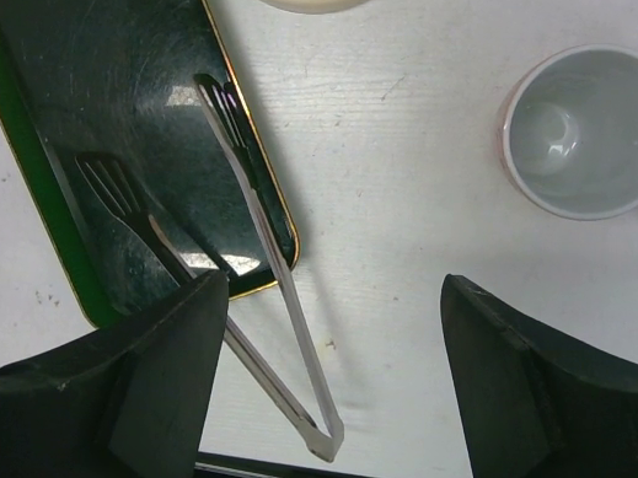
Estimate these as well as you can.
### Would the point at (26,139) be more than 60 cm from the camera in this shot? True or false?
False

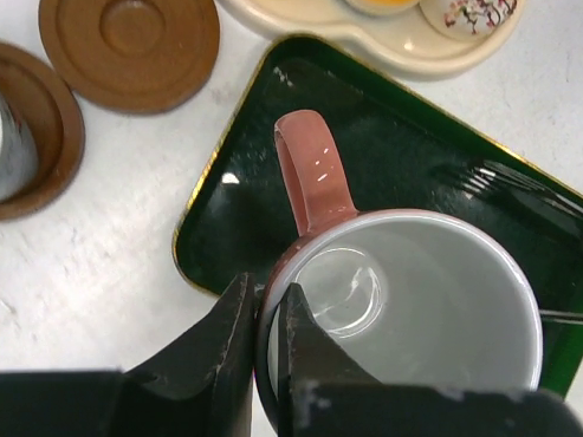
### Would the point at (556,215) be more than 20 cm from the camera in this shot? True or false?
True

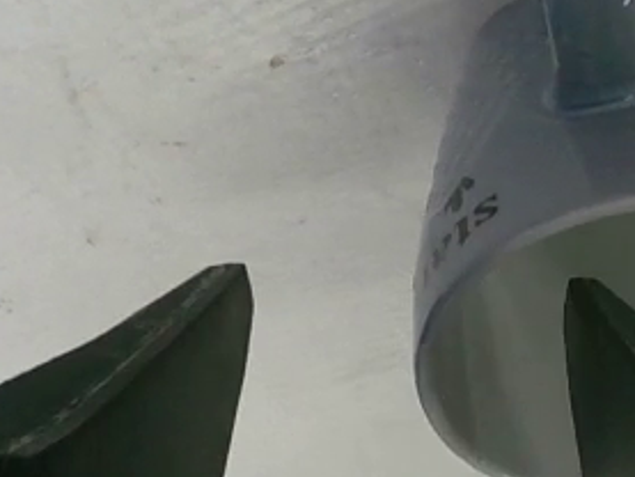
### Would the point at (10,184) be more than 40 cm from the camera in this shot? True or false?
False

